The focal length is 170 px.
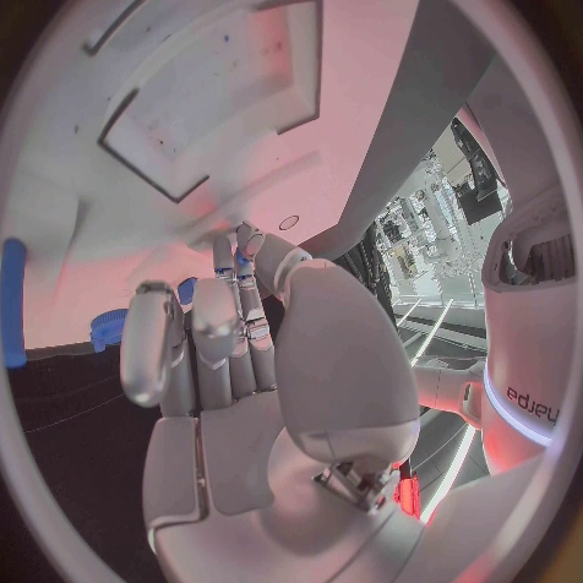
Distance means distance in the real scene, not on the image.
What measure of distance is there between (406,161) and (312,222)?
0.139 m

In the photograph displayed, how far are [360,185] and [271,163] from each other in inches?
5.18

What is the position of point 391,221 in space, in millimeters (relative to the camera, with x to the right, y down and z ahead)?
(2128, -1195, 3040)

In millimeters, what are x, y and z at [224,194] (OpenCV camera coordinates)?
(-38, -45, 85)

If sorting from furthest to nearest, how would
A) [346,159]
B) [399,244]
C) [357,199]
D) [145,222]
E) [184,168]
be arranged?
[399,244]
[357,199]
[346,159]
[145,222]
[184,168]

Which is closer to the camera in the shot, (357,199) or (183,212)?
(183,212)

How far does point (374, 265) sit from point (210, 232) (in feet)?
2.207

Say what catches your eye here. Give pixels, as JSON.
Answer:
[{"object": "blue bar", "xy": [12, 301]}]

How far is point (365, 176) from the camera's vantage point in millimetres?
155

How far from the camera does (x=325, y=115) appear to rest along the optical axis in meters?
0.070

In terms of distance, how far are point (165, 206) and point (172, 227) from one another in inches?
0.69

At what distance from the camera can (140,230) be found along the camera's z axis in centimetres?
6.9

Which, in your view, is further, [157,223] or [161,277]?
[161,277]

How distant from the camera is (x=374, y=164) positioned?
5.41 inches

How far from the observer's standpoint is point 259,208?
0.381 ft

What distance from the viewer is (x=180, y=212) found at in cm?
7.8

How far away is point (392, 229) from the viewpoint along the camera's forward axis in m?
3.059

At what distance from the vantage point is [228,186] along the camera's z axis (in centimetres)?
8.2
